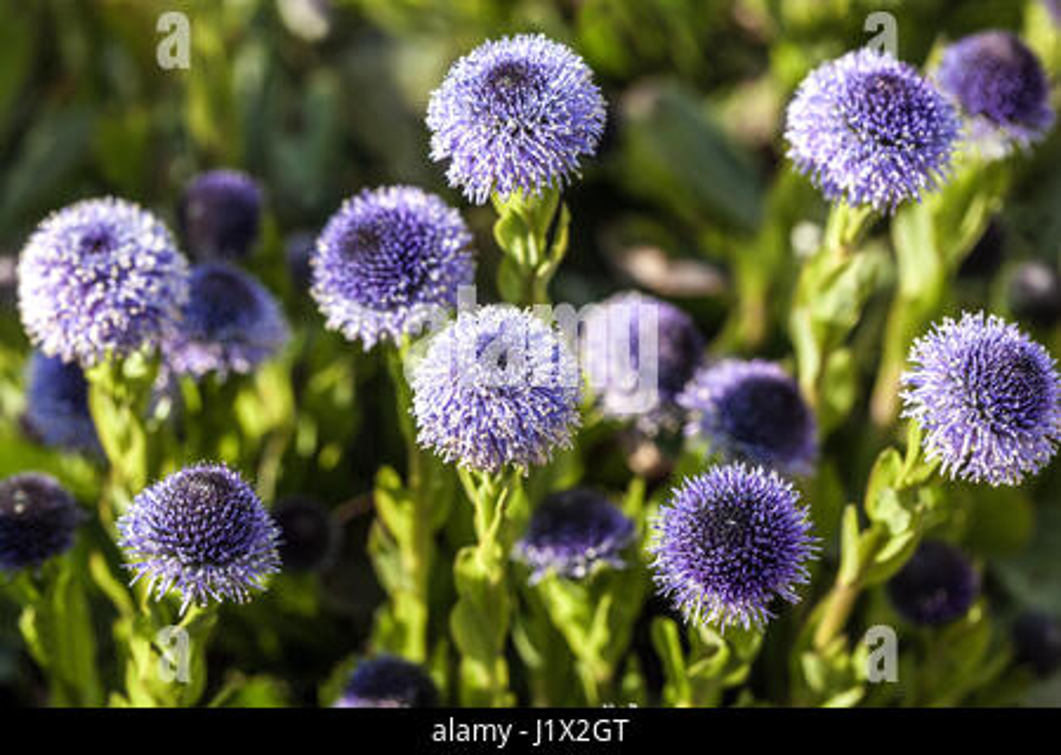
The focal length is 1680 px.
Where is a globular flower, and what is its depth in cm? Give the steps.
Location: (871, 130)
Endpoints: (788, 107), (951, 154)
Span in the image = sqrt((951 - 788)^2 + (154 - 107)^2) = 170 px
True span: about 1.9 cm
Depth = focal length * true span / span in the image = 1680 * 1.9 / 170 = 18.8 cm
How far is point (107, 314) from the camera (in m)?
0.191
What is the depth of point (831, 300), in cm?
21.0
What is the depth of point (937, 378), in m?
0.175
